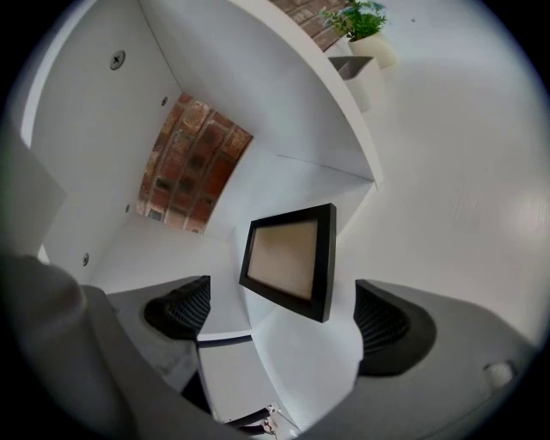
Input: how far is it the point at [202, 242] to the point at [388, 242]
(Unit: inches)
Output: ~13.0 inches
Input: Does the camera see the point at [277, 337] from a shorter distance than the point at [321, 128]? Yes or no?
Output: no
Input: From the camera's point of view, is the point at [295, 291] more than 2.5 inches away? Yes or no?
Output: yes
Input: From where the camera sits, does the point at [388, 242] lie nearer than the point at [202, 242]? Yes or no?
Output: yes
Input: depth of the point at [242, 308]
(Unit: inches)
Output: The point at [242, 308] sits about 7.5 inches away.
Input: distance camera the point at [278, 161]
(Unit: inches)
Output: Estimated at 10.7 inches.
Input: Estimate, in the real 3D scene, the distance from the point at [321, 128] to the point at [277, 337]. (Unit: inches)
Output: Looks like 9.8 inches.
